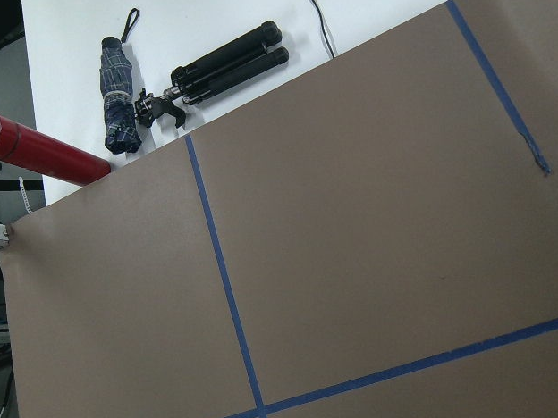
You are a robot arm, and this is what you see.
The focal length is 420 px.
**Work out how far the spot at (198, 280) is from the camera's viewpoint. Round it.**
Roughly 57 centimetres

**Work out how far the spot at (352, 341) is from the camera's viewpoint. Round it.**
Roughly 48 centimetres

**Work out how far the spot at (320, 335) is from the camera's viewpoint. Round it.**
Roughly 50 centimetres

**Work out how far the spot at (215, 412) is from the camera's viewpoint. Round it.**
Roughly 53 centimetres

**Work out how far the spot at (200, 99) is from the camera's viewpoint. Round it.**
Roughly 73 centimetres

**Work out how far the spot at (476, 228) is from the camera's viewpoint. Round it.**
Roughly 46 centimetres

